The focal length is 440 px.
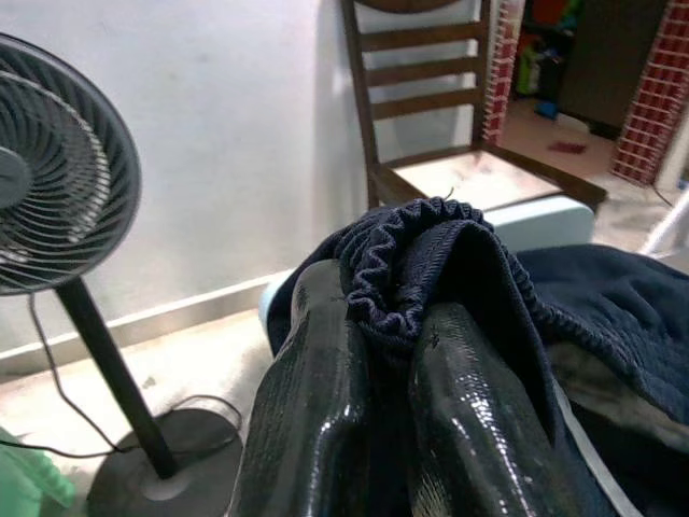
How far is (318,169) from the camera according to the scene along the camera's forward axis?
115.0cm

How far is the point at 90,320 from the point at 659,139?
2010mm

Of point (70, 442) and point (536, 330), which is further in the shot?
point (70, 442)

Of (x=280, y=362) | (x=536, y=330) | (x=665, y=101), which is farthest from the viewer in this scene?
(x=665, y=101)

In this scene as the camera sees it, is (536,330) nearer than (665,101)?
Yes

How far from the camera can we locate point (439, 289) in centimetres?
8.1

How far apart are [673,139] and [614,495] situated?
81.14 inches

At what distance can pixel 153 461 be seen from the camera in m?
0.827

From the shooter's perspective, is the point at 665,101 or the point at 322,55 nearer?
the point at 322,55

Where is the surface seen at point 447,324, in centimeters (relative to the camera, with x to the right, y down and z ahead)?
(1.5, 1.0, 6.6)

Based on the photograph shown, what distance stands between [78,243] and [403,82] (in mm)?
821

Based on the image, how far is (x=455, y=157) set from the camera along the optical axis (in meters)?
1.093

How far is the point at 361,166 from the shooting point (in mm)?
1195

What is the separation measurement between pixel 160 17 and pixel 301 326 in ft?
3.220

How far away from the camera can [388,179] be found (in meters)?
1.004

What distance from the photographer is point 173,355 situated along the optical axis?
113.4 centimetres

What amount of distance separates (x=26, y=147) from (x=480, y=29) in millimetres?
1022

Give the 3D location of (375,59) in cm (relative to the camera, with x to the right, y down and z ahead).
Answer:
(7.2, -47.1, 104.3)

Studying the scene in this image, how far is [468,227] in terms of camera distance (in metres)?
0.080

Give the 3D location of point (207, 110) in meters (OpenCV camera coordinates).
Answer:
(-0.305, -0.323, 0.964)

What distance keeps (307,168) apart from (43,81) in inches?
29.25

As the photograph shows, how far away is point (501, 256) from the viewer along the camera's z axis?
80 millimetres

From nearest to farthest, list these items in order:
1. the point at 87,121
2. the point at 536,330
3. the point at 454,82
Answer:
the point at 536,330
the point at 87,121
the point at 454,82
